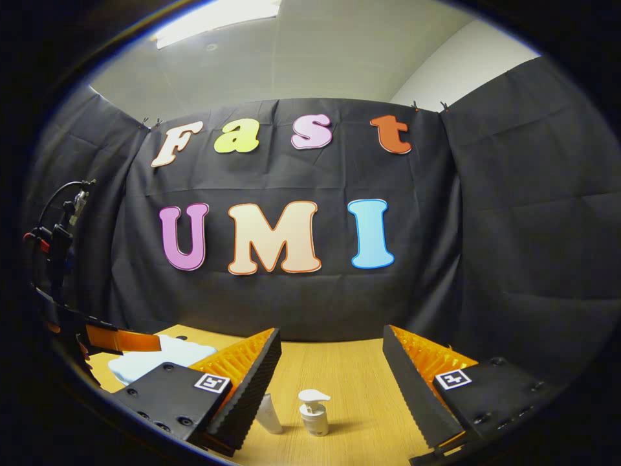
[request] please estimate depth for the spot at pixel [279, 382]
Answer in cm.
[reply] 46.9 centimeters
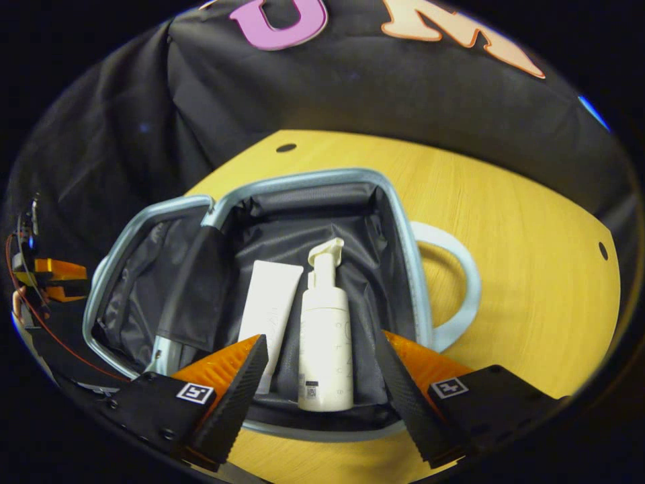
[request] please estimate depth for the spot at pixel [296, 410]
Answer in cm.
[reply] 14.4 centimeters
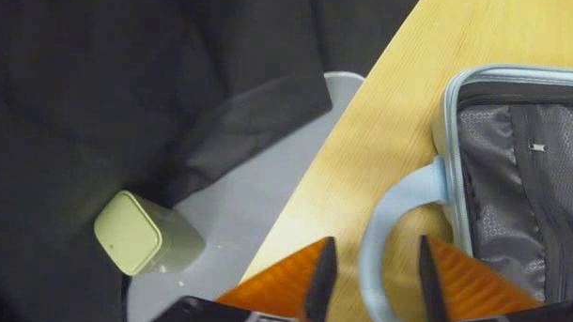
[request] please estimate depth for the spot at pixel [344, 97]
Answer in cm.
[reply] 95.0 centimeters
